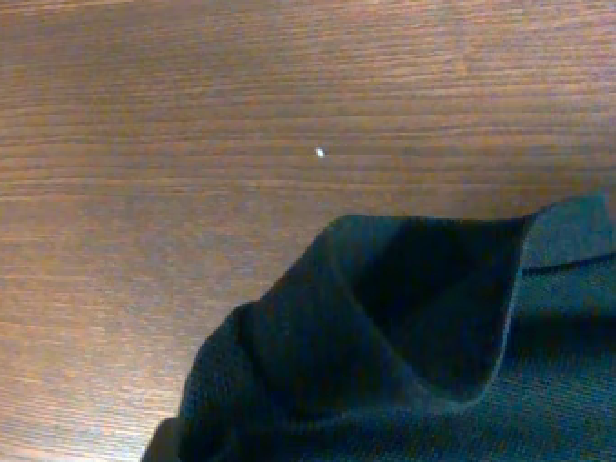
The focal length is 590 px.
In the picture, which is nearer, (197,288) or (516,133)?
(516,133)

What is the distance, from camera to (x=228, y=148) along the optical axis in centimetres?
30.0

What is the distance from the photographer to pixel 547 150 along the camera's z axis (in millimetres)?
278

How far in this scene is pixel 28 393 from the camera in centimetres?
31.4

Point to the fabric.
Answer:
(475,402)

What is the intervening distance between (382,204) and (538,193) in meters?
0.066

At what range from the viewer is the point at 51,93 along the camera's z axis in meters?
0.316

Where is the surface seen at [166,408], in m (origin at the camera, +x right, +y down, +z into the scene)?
(-0.075, 0.093, 0.302)

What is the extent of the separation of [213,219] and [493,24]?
0.514ft

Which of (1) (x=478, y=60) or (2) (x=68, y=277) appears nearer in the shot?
(1) (x=478, y=60)

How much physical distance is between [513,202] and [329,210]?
0.080m

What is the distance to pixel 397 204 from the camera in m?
0.287

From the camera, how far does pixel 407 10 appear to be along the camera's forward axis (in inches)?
11.33

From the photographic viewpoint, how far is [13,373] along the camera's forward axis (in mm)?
316

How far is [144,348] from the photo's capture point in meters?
0.304

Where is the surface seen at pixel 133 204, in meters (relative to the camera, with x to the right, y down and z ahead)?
(-0.094, -0.014, 0.307)

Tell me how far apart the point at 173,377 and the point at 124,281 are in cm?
5.8
